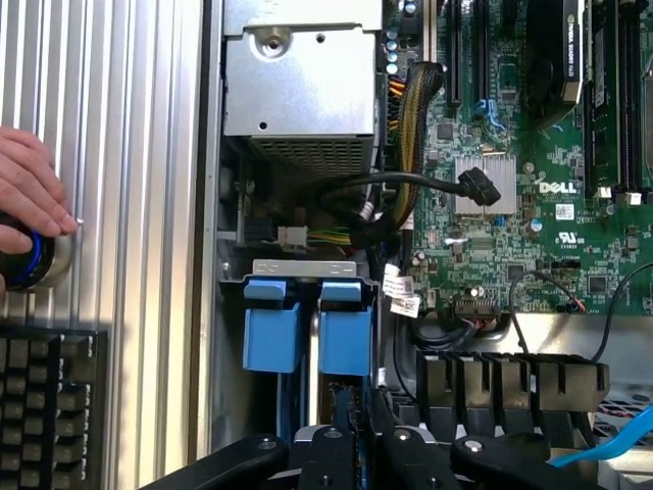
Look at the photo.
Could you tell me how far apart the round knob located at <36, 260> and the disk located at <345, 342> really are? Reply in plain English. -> My estimate is 29 centimeters.
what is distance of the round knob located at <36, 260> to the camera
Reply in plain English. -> Its depth is about 32 centimeters.
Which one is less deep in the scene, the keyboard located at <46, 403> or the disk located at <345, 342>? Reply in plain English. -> The disk is closest.
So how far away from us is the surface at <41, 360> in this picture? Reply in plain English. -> That's 31 centimeters.
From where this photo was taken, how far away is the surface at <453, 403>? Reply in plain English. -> It's about 22 centimeters away.
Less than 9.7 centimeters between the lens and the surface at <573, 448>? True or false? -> false
